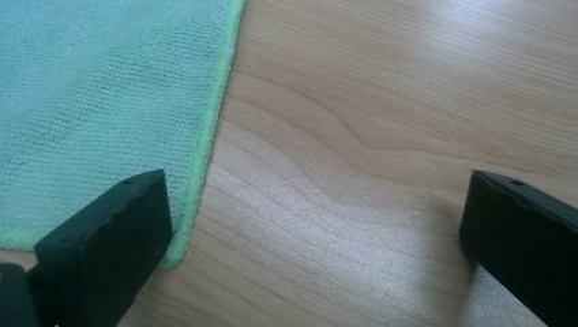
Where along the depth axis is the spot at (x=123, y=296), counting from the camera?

Its depth is about 6.4 cm.

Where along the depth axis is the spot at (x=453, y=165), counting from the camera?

Its depth is about 10.8 cm.

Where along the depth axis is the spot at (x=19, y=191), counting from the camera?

Its depth is about 9.1 cm.

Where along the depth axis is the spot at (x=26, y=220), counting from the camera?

Its depth is about 8.7 cm.

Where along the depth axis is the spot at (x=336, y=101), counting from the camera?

Its depth is about 12.0 cm.

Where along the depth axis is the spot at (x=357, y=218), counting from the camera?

Its depth is about 9.9 cm.

